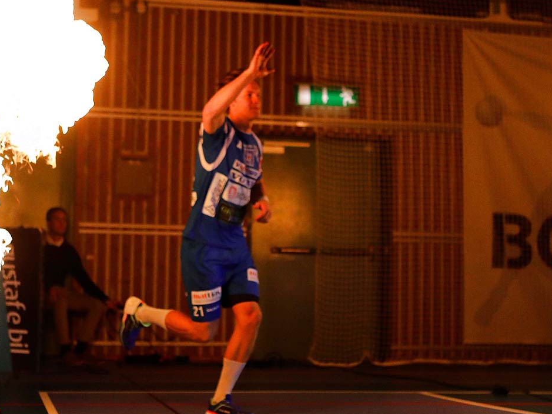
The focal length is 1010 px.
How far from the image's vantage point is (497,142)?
41.5 feet

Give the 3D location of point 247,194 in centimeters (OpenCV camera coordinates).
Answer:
(-19, -9, 676)

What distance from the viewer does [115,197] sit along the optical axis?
11.7 metres

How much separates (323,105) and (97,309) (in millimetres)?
3862

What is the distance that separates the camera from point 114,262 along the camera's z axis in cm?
1167

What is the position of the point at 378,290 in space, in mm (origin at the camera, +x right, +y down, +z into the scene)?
(1273, 1038, 12643)

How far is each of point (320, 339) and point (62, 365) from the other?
3.35 metres

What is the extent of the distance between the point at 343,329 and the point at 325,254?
0.94 m

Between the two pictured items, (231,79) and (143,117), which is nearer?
(231,79)

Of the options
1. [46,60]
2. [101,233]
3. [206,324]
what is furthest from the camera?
[101,233]

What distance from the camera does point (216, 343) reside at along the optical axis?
1195cm

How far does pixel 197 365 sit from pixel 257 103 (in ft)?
17.5

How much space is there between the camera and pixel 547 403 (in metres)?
8.14

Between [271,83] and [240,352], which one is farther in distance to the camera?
[271,83]

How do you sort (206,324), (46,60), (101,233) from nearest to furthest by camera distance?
1. (46,60)
2. (206,324)
3. (101,233)

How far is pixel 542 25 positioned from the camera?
515 inches

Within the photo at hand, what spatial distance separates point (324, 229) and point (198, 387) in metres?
4.10

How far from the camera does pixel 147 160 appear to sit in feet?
38.8

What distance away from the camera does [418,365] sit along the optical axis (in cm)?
1245

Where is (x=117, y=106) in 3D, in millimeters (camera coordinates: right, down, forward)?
(-1883, -1196, 11827)

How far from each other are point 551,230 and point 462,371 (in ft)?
7.21

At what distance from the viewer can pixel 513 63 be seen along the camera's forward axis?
12775mm

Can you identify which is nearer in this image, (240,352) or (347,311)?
(240,352)
